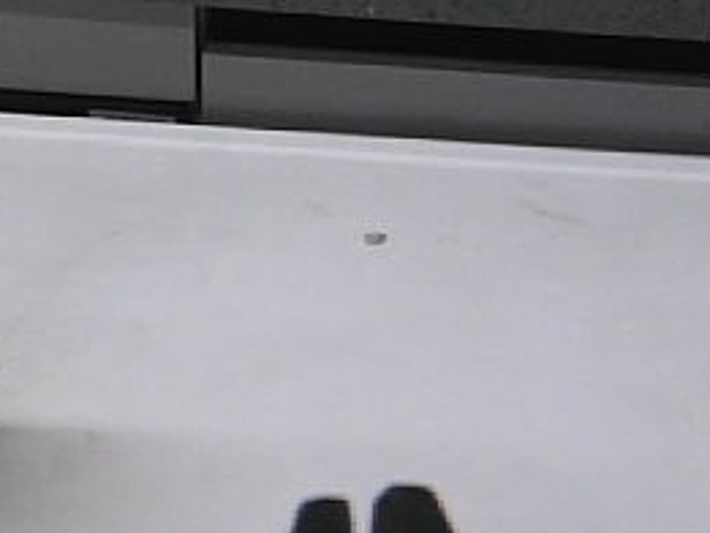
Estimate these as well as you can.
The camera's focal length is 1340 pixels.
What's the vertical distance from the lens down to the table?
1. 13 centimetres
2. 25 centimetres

2.

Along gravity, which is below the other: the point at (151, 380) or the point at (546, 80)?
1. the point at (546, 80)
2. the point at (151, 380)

2.

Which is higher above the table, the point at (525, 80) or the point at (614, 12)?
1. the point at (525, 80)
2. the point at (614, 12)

2.

